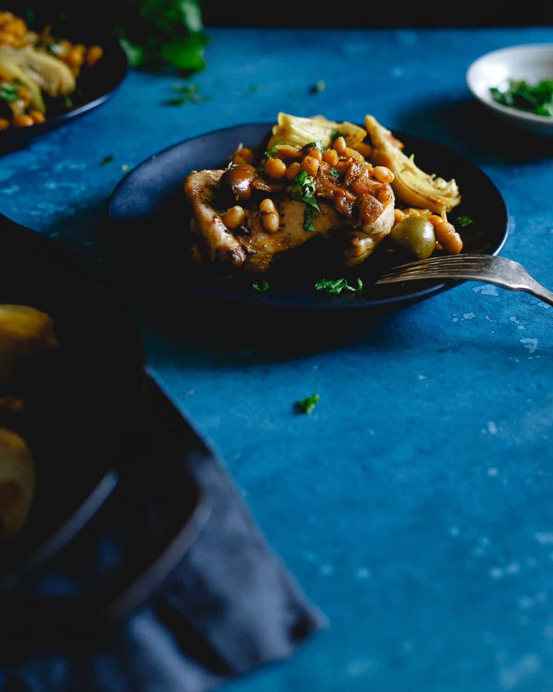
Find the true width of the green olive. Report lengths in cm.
2.2 cm

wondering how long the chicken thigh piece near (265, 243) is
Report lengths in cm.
10.9 cm

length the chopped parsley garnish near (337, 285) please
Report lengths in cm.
2.6 cm

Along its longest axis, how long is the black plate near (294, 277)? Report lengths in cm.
23.5 cm

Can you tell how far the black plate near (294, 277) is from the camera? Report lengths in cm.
55.7 cm

